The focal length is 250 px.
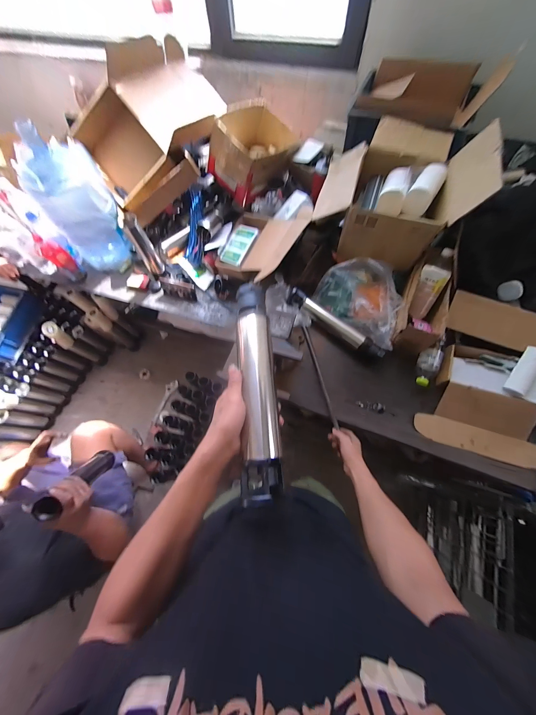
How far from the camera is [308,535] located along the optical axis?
369mm

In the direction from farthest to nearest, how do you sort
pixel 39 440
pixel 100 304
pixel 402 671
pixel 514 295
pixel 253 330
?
1. pixel 100 304
2. pixel 39 440
3. pixel 514 295
4. pixel 253 330
5. pixel 402 671

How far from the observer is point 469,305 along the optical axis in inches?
32.39

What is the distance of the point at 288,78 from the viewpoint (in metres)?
1.176

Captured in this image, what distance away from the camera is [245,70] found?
119.3 cm

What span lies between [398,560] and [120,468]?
1.110m

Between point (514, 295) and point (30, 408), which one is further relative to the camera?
point (30, 408)

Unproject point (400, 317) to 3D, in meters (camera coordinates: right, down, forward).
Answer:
(0.408, -0.123, 0.778)

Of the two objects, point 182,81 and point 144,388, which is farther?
point 144,388

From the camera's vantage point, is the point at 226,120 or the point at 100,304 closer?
the point at 226,120

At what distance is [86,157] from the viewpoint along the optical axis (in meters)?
0.919

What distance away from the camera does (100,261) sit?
3.852ft

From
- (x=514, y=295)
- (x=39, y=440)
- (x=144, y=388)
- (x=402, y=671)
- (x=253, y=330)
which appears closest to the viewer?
(x=402, y=671)

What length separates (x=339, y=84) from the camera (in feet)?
3.729

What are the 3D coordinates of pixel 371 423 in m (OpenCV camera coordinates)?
(0.329, 0.210, 0.802)

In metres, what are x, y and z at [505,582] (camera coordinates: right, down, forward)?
(0.657, 0.622, 0.697)

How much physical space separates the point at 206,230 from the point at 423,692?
49.24 inches

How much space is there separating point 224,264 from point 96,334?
106.1cm

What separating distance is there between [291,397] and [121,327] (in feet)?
4.522

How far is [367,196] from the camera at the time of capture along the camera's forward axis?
2.881 ft

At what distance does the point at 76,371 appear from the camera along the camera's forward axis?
5.256 ft

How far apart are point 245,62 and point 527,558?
2308 millimetres

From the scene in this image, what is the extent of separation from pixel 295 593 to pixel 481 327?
91.0 centimetres
